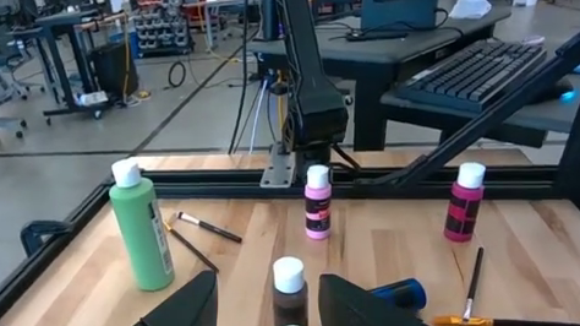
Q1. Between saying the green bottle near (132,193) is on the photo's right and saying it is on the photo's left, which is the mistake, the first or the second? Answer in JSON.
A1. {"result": "the first"}

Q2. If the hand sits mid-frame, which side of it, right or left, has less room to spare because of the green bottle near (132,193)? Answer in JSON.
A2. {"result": "left"}

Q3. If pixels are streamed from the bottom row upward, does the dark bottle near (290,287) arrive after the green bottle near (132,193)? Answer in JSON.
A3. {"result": "no"}

